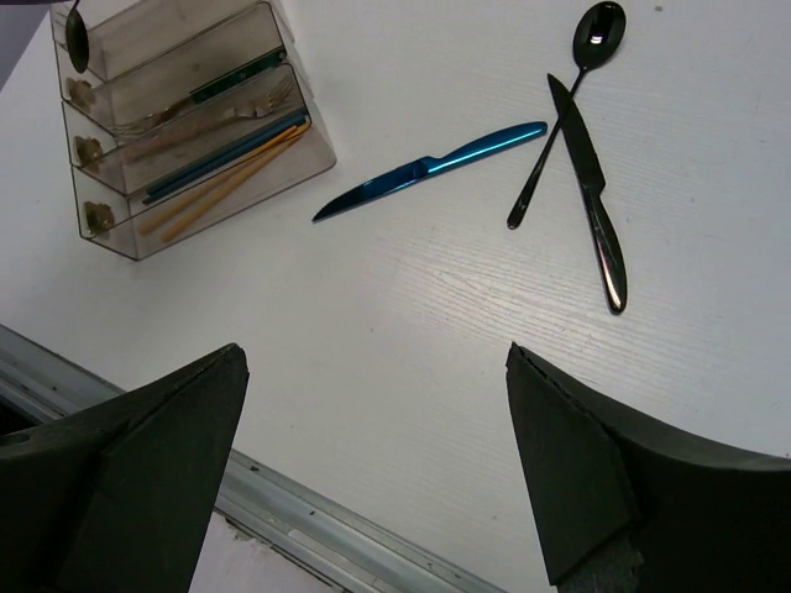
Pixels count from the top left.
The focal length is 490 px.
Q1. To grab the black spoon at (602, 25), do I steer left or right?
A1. right

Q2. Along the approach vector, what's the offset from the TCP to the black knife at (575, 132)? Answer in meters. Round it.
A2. about 0.28m

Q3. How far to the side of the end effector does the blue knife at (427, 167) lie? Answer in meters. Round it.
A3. 0.03m right

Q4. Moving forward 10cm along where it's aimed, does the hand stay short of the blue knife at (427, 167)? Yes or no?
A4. yes

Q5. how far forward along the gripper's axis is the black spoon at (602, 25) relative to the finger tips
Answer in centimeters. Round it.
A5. about 35cm

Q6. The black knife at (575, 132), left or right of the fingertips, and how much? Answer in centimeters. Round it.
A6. 15cm right

